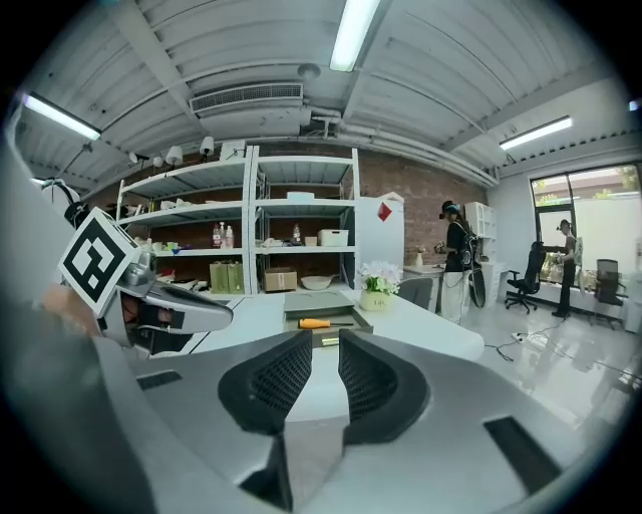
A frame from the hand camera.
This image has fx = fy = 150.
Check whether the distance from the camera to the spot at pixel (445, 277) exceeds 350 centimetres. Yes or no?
No.
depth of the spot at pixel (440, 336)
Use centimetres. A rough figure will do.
I'd estimate 33 centimetres.
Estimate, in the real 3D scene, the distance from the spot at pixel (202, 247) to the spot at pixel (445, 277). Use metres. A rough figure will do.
Close to 3.14 metres.
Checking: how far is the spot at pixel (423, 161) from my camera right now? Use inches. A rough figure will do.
Roughly 79 inches from the viewpoint.
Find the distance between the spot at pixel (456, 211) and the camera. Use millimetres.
Looks like 1465 millimetres.
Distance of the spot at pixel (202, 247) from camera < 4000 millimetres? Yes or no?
Yes.
